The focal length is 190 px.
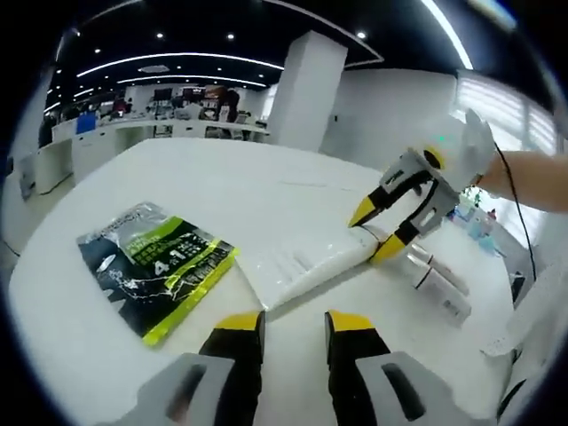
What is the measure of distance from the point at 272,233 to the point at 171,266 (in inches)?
4.49

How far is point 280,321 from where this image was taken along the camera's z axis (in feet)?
0.382

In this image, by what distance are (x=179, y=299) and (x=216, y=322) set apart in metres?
0.031

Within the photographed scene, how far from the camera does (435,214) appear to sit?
167mm

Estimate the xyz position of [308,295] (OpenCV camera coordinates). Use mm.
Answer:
(13, 58, 143)

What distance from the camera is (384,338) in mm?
117

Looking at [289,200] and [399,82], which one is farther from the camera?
[399,82]

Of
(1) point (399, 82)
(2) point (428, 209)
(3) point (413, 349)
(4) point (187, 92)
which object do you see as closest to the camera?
(3) point (413, 349)

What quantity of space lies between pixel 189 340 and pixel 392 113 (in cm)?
302.9

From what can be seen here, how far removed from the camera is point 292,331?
11.1 centimetres

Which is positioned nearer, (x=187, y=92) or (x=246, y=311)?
(x=246, y=311)

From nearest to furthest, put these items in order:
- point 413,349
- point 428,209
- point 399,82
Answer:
point 413,349
point 428,209
point 399,82

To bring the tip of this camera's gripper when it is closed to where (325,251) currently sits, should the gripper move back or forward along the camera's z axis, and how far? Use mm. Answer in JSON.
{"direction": "forward", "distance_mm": 47}

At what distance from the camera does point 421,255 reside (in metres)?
0.215

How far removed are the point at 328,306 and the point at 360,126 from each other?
10.335 ft

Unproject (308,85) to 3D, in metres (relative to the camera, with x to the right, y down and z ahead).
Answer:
(0.224, -1.944, 2.100)

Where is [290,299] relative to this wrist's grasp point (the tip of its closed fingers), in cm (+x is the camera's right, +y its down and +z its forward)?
(0.1, 0.7, 1.0)

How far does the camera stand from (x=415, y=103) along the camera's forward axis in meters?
1.753

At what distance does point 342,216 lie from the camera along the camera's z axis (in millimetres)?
300

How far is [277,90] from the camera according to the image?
245.3 centimetres

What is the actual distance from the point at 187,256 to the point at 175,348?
0.082m

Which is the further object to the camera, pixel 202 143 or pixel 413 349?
pixel 202 143

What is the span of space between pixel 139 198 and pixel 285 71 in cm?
311.1

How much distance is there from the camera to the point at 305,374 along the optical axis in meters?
0.085

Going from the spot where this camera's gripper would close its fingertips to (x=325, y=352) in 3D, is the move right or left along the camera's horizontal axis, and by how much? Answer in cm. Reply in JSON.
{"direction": "right", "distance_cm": 2.4}

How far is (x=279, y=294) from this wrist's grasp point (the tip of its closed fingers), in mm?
9

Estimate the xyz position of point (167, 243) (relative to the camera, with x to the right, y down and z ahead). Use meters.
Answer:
(-0.115, 0.018, 0.144)
